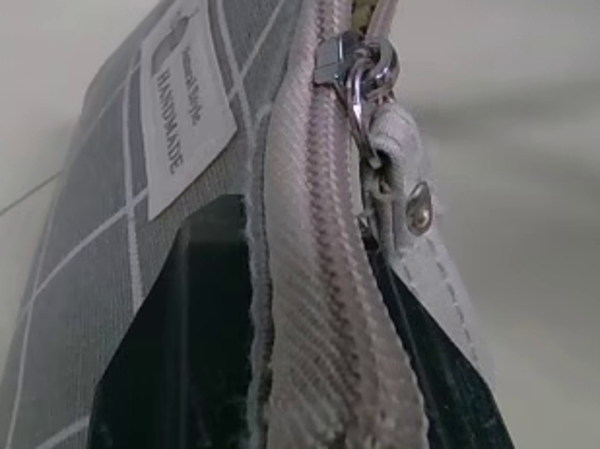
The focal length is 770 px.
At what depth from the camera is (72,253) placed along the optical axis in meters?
0.148

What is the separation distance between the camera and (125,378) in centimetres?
6.6

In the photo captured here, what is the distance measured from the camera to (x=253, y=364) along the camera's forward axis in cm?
6.5

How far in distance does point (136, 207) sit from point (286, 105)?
60 mm

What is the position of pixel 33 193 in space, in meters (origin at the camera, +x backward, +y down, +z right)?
(-0.238, -0.010, -0.085)

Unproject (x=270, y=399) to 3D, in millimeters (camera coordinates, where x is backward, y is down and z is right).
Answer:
(-63, 14, -2)

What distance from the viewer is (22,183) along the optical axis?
24.2 centimetres

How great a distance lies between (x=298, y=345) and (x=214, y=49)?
86mm

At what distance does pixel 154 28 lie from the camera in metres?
0.172

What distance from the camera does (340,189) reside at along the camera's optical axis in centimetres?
7.4

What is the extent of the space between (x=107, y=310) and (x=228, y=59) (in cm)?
4.8

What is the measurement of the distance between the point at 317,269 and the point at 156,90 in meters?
0.093

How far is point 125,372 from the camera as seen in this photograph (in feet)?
0.218

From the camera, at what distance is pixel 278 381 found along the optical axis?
0.063m

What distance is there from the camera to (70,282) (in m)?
0.143

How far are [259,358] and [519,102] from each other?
20.8cm

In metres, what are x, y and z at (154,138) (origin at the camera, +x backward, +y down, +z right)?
(-0.140, -0.016, -0.027)
